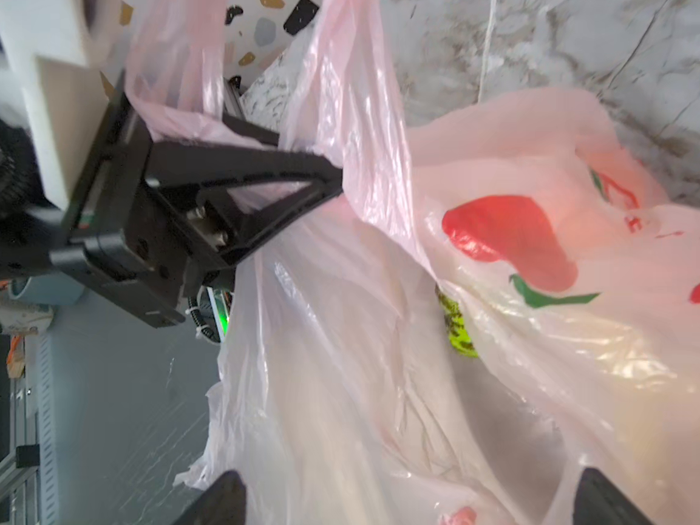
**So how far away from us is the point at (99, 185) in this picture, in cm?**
16.9

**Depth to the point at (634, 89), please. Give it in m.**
0.295

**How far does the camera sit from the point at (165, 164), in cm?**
16.9

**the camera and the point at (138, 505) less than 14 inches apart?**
no

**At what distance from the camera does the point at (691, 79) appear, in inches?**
10.7

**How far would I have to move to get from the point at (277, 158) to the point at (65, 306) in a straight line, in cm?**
69.8

